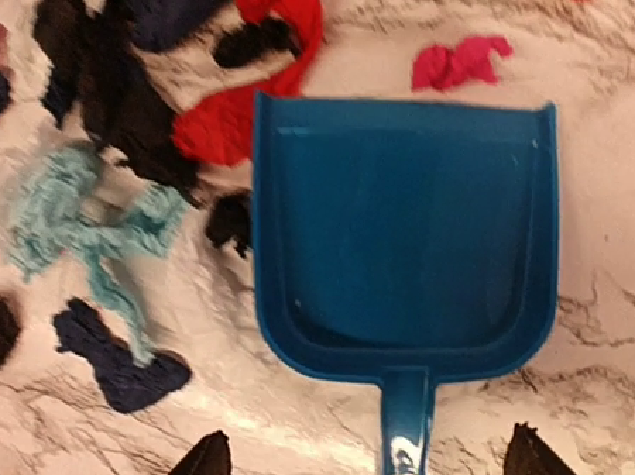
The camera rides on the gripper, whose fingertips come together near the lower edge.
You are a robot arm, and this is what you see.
**distance left right from fingers to the blue dustpan @ (402, 233), in centimetres?**
right by 1.6

**Determine the axial distance between the fingertips and the blue dustpan @ (402, 233). (in centimetres) Number only.**
11.1

